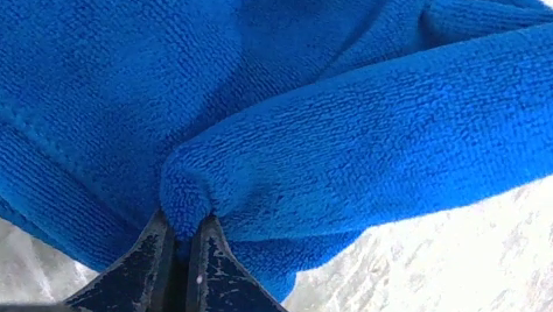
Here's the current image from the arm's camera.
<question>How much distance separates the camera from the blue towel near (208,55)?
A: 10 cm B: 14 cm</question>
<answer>B: 14 cm</answer>
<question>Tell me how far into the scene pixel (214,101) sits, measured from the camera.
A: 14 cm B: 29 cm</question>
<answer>A: 14 cm</answer>
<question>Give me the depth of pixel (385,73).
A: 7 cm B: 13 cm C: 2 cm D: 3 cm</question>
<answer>B: 13 cm</answer>
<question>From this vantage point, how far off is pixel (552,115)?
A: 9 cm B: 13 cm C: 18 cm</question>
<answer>B: 13 cm</answer>
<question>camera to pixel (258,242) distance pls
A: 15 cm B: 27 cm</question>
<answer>A: 15 cm</answer>
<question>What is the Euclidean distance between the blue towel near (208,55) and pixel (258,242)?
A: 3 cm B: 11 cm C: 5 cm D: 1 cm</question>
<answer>C: 5 cm</answer>
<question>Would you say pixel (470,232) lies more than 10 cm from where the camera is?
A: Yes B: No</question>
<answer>A: Yes</answer>
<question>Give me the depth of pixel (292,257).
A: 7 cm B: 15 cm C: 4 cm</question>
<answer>B: 15 cm</answer>
